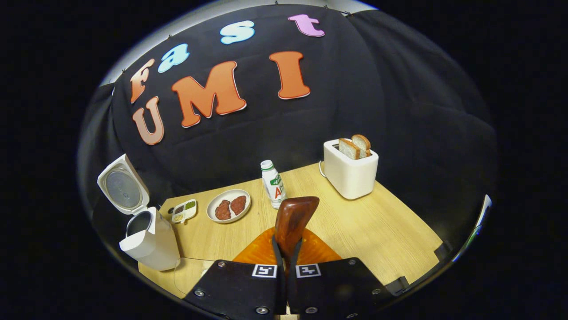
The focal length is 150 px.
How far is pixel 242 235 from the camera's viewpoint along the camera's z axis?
0.381 meters

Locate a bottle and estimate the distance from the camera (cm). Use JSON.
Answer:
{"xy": [274, 190], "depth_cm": 42.7}

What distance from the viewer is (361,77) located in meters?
0.564

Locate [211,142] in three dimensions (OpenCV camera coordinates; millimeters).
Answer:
(-384, -121, 639)

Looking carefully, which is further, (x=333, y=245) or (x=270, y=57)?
(x=270, y=57)

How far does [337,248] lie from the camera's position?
10.90 inches

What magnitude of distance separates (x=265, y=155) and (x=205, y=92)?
1.608 feet

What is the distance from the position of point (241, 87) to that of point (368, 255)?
834 mm

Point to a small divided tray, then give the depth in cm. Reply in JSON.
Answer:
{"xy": [183, 210], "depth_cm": 51.1}

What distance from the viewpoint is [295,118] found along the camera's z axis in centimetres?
66.0

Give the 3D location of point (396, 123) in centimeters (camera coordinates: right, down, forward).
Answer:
(61.9, -25.2, 56.9)

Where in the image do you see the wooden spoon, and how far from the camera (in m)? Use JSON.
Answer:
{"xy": [292, 218], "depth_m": 0.088}

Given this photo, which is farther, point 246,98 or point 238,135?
point 238,135

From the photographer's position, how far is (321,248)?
0.089 meters

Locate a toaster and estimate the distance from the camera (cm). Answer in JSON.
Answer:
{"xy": [351, 173], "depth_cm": 36.9}

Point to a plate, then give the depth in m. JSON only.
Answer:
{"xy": [228, 206], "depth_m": 0.523}

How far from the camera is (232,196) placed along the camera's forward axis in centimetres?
58.0

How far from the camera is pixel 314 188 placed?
0.540 m

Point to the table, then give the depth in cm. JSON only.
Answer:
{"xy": [377, 222], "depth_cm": 30.7}

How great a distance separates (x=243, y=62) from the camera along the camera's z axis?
0.469m

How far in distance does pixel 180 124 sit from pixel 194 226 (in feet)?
1.862

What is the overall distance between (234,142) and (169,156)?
0.446 m
